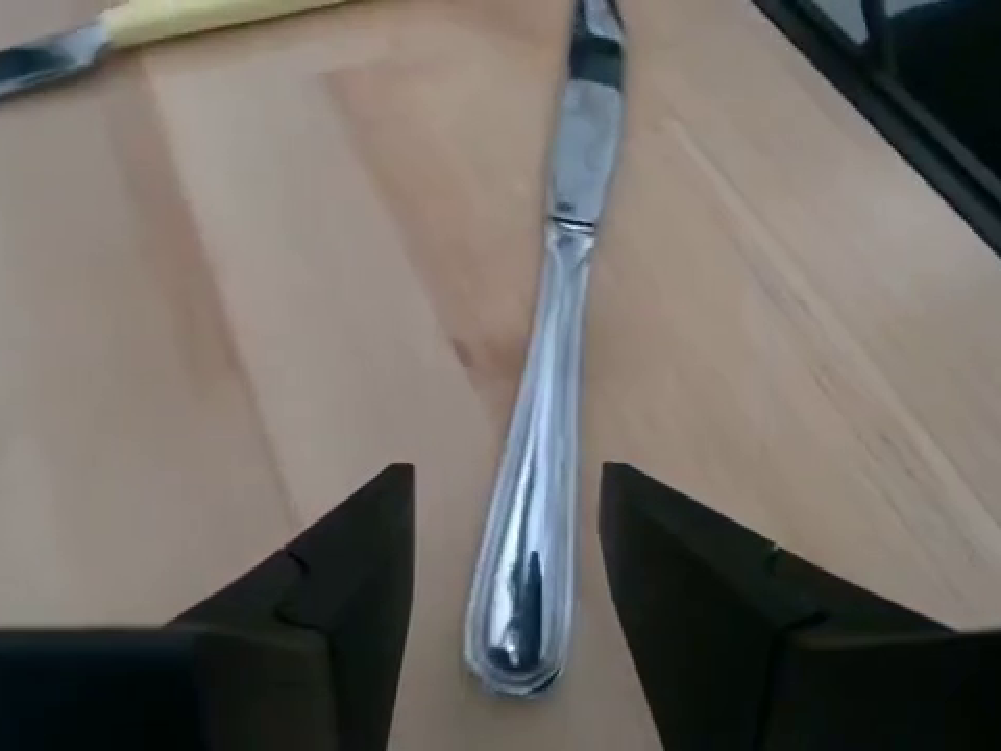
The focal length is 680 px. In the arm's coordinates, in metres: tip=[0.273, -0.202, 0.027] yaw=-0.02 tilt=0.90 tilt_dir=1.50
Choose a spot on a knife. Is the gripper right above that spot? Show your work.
Knife: at (520, 603)
Spot straight below the gripper: (491, 555)
Error right in the image: about 0.006 m
Error up in the image: about -0.009 m
Image right, in the arm's axes = (cos(yaw), sin(yaw)) = (cos(-0.02), sin(-0.02)) = (1.000, -0.020)
Image up, in the arm's axes = (-sin(yaw), cos(yaw)) = (0.020, 1.000)
Move = error right * image right + error up * image up = 0.006 * (1.000, -0.020) + (-0.009) * (0.020, 1.000) = (0.006, -0.009) m
Goal = tip + move = (0.273, -0.202) + (0.006, -0.009) = (0.279, -0.211) m
Length of the move = sqrt(0.006^2 + (-0.009)^2) = 0.011 m
Lined up (within 0.02 m)? 0.011 < 0.02, so yes
